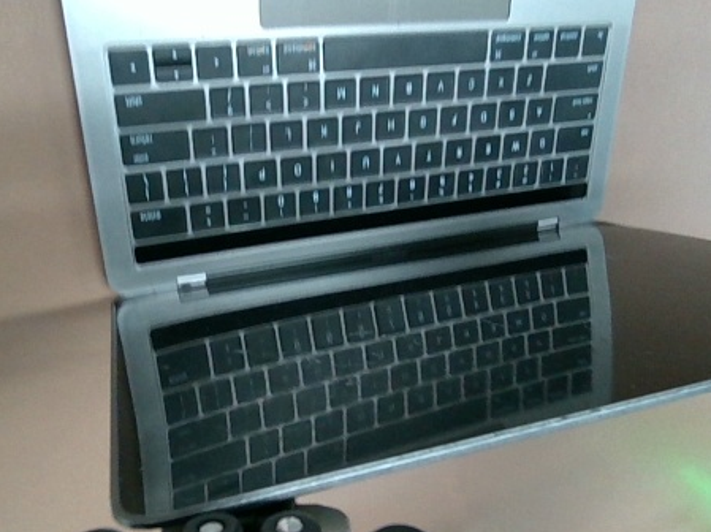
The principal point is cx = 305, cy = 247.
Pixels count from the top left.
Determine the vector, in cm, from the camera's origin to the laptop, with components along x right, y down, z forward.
(2.1, -8.9, 30.3)
